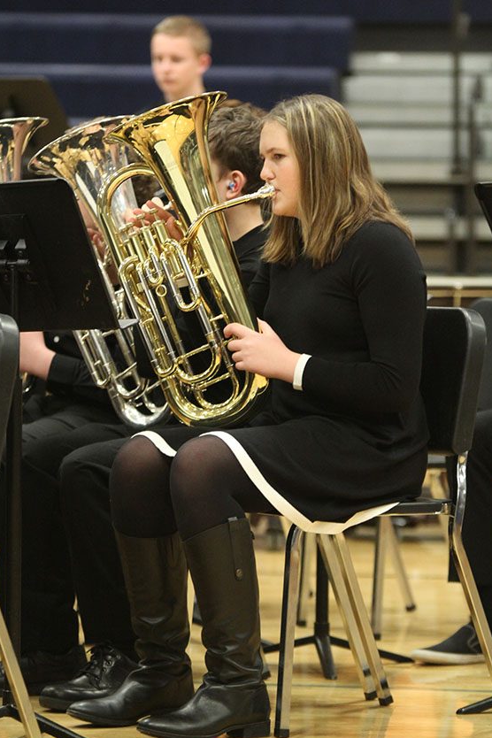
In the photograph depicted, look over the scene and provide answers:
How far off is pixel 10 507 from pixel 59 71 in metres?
10.4

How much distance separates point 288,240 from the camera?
17.6 ft

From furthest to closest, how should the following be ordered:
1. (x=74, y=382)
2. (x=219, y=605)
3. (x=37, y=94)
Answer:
(x=37, y=94)
(x=74, y=382)
(x=219, y=605)

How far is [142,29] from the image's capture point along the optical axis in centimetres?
1570

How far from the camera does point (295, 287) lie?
5.27 metres

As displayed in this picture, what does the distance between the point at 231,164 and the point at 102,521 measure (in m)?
0.87

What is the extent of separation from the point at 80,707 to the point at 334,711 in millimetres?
623

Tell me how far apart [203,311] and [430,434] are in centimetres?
64

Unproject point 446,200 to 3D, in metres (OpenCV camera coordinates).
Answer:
(1.12, -0.94, 14.31)

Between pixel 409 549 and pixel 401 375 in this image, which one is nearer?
pixel 401 375

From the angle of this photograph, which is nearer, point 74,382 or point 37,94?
point 74,382

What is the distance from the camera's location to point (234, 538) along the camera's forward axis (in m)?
4.89

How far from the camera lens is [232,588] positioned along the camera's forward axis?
4906mm

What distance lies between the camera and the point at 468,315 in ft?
17.7

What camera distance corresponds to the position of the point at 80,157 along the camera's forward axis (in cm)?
573

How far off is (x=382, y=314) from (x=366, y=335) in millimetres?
105

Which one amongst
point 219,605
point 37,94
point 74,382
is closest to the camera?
point 219,605

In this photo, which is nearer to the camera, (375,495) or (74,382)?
(375,495)

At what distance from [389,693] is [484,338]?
2.73 ft

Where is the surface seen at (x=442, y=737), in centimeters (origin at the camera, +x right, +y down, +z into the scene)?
(39, 73, 510)

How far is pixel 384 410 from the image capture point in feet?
16.5

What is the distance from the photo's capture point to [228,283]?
5.16m

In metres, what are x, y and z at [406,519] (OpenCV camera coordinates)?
(0.62, 0.59, 9.95)
